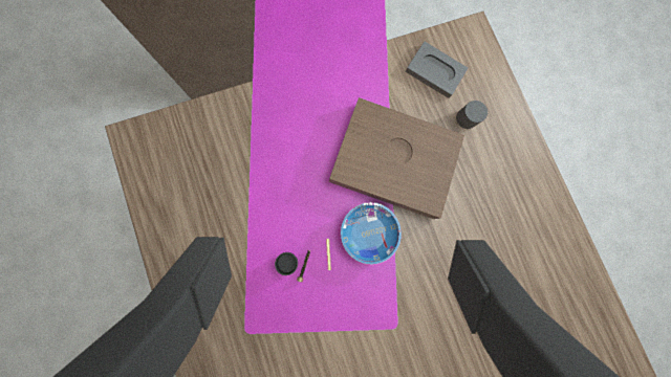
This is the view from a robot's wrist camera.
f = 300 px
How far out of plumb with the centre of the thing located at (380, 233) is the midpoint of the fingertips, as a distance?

2.7 inches

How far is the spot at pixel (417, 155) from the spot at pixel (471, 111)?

4.1 inches

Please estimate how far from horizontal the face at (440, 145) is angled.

0°

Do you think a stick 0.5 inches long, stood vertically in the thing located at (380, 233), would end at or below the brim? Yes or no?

Yes

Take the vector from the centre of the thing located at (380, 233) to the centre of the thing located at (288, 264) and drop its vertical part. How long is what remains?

4.7 inches

